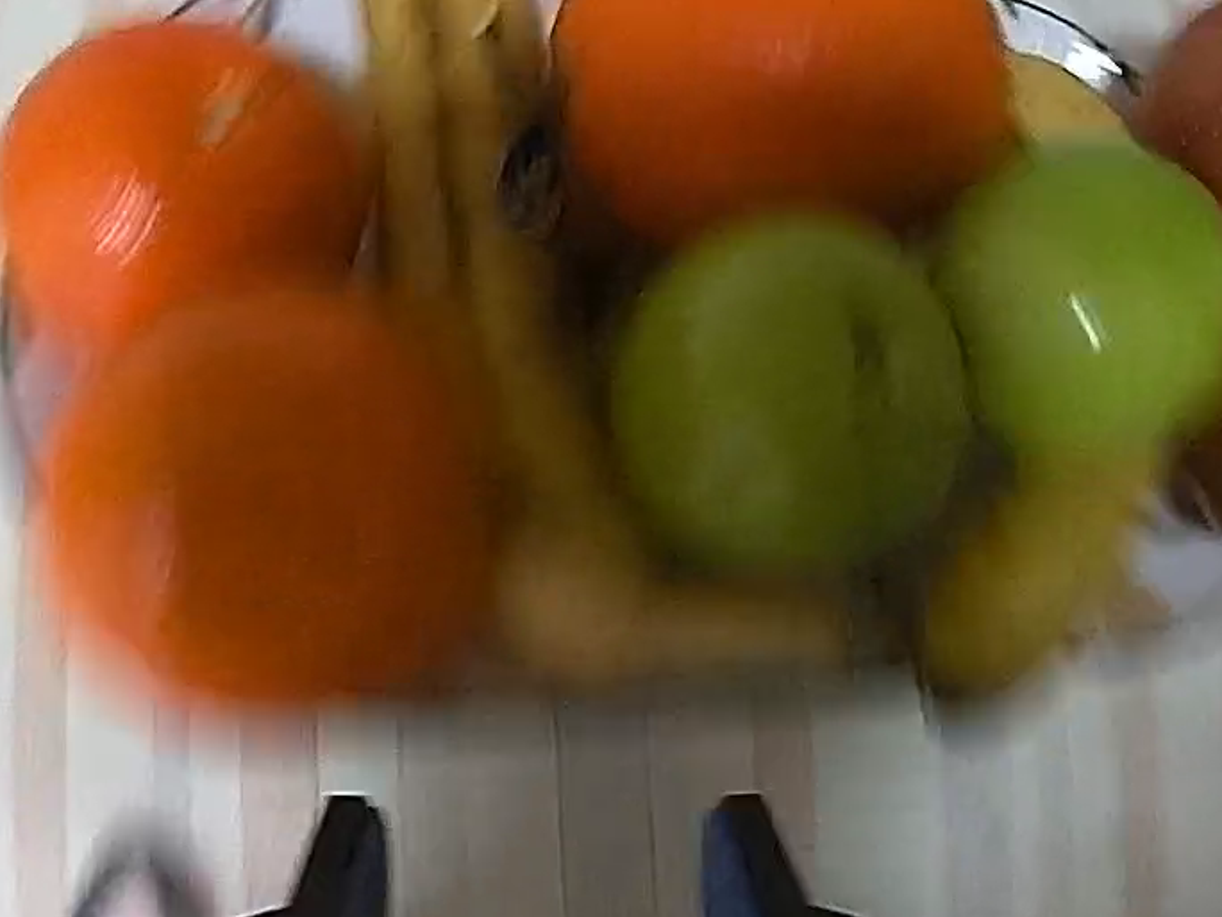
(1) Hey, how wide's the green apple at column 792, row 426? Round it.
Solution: 5 cm.
